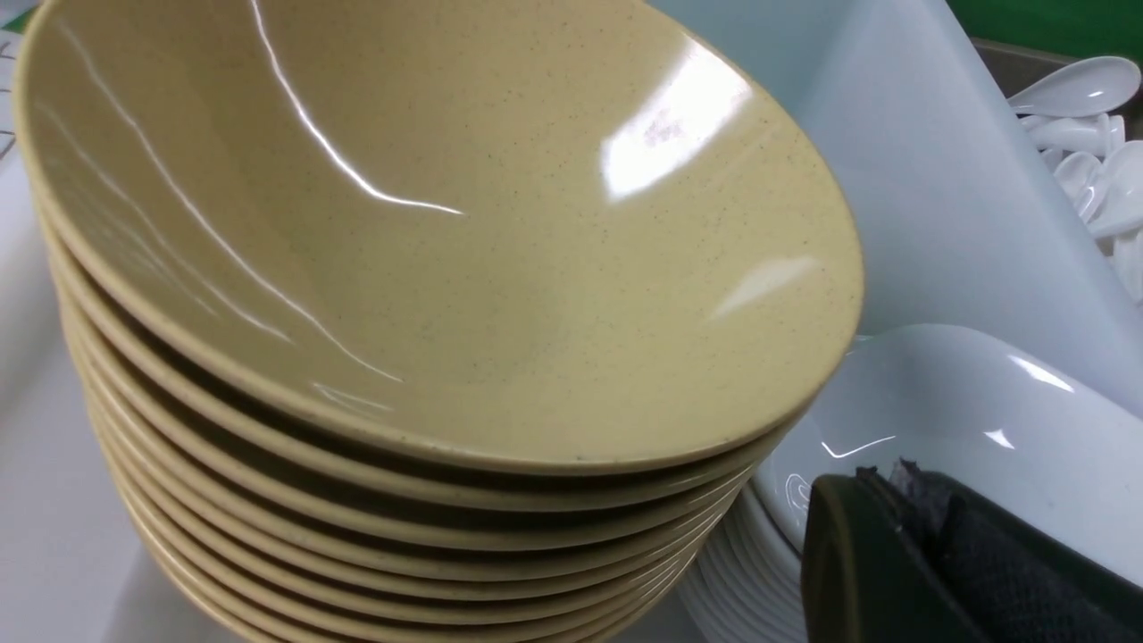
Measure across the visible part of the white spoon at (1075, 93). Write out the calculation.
Real span ~ 3.9 cm
Opposite edges: (1069, 65), (1081, 116)
Span in the image = sqrt((1081 - 1069)**2 + (116 - 65)**2) = 52 px
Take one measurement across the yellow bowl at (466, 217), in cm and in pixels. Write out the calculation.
Real span ~ 20.1 cm
Opposite edges: (62, 237), (856, 237)
Span in the image = 856 - 62 = 794 px
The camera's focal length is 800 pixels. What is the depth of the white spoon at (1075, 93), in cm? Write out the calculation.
Distance = focal length * real span / span in the image = 800 * 3.9 / 52 = 60.0 cm
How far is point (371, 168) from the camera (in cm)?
29.0
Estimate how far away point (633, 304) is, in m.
0.284
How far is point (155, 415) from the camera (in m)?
0.160
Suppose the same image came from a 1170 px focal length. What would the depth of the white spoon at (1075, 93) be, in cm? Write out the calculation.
Distance = focal length * real span / span in the image = 1170 * 3.9 / 52 = 87.8 cm
